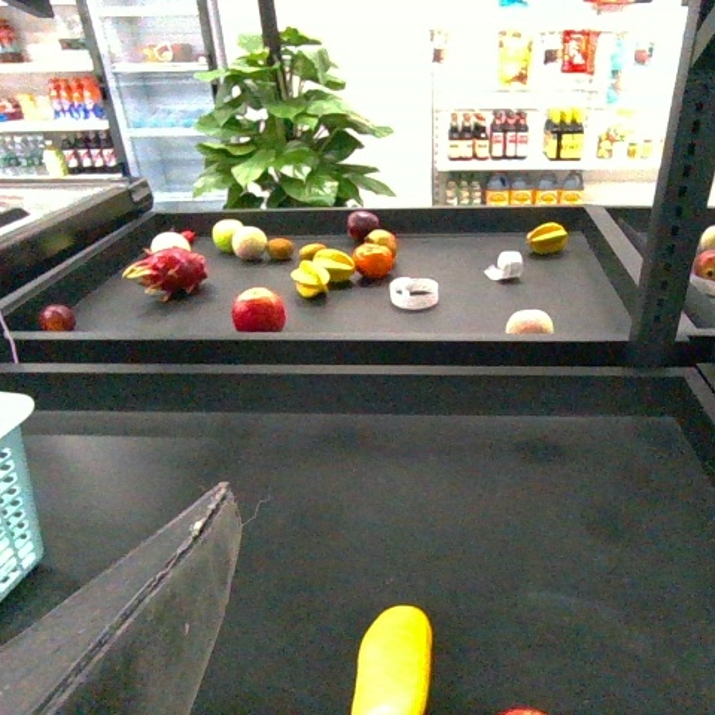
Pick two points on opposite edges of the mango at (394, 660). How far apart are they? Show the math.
Real size ≈ 6.1 cm
Edges: (358, 658), (431, 663)
Apparent size = sqrt((431 - 358)^2 + (663 - 658)^2) = 73 px
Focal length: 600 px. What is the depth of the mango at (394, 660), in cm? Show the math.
Distance from the camera = focal length * real size / apparent size = 600 * 6.1 / 73 = 50.1 cm
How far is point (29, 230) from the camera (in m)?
1.186
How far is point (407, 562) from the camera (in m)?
0.626
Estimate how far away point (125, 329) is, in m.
1.112
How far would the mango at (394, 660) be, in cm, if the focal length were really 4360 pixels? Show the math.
Distance from the camera = focal length * real size / apparent size = 4360 * 6.1 / 73 = 364.3 cm
